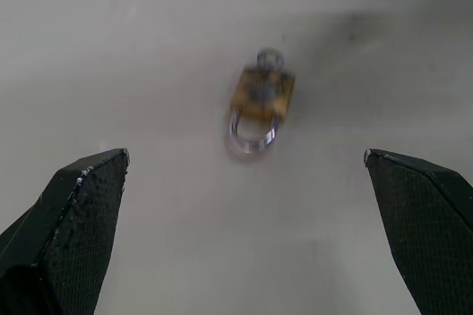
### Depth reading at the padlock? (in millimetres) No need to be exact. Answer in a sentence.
The padlock has a depth from the camera of 143 mm.

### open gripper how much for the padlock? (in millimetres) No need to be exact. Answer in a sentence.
The padlock is approximately 23 mm in width.

